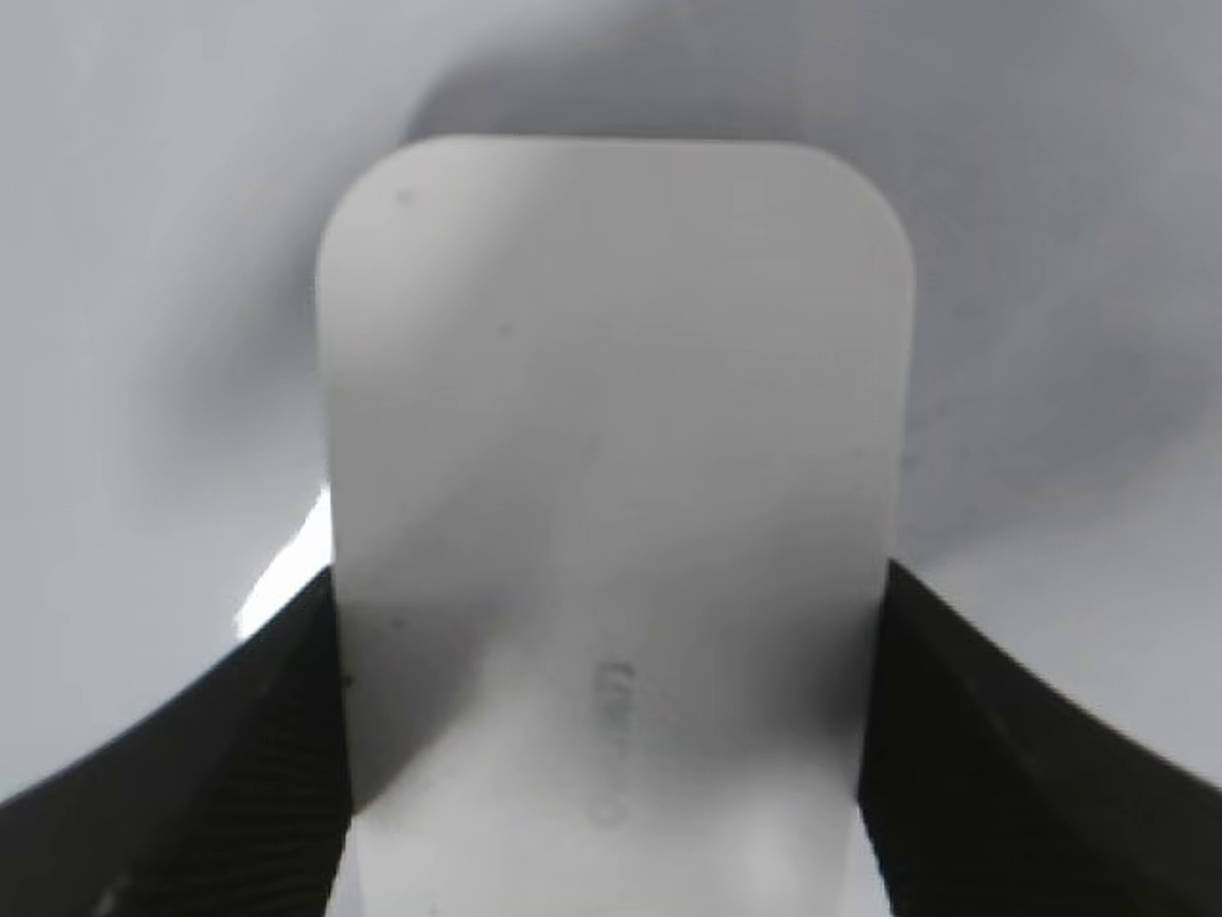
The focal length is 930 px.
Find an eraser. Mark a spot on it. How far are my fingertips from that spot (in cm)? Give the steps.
Where the fingertips would meet: at (606, 620), depth ≈ 12.1 cm
Eraser: at (611, 440), depth ≈ 10.1 cm
Ahead = object depth − fingertip depth = 10.1 − 12.1 = -2.0 cm
Right of the fingertips ≈ 0.1 cm
Down from the fingertips ≈ -2.4 cm
Straight-line distance = √(ahead² + right² + down²) = √((-2.0)² + 0.1² + (-2.4)²) = 3.1 cm
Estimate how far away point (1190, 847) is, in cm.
6.3
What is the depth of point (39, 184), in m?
0.13
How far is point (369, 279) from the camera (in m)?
0.10
